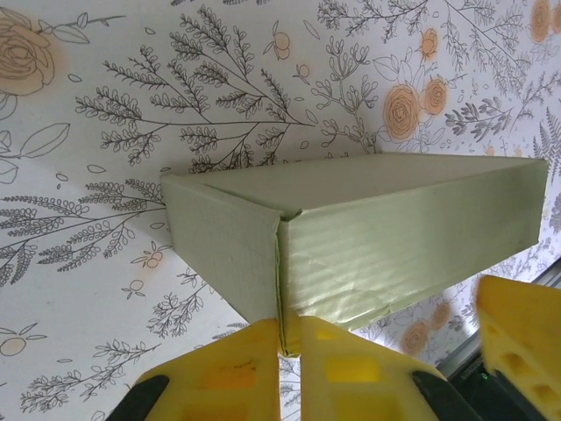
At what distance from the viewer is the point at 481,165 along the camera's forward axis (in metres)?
0.152

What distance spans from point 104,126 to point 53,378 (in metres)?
0.115

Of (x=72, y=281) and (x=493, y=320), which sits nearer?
(x=493, y=320)

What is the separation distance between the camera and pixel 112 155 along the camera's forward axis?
0.489 ft

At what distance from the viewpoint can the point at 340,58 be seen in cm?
20.7

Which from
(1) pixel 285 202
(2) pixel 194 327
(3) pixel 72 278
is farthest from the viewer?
(2) pixel 194 327

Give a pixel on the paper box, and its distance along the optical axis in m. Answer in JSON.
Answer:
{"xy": [377, 224], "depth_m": 0.104}

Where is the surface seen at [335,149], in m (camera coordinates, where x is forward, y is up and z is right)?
(0.218, 0.039, 0.033)

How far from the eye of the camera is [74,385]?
0.158 meters

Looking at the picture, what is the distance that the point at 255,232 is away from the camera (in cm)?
9.6

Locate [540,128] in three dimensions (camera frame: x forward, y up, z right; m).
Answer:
(0.371, 0.091, 0.282)

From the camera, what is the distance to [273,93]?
18.7cm

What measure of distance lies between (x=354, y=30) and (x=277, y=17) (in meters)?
0.056

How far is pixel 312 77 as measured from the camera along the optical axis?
199 mm

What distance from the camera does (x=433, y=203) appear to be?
118 millimetres

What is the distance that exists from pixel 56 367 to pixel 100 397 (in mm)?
28

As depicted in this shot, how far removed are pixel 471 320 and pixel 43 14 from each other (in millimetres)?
424

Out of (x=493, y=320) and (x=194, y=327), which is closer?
(x=493, y=320)
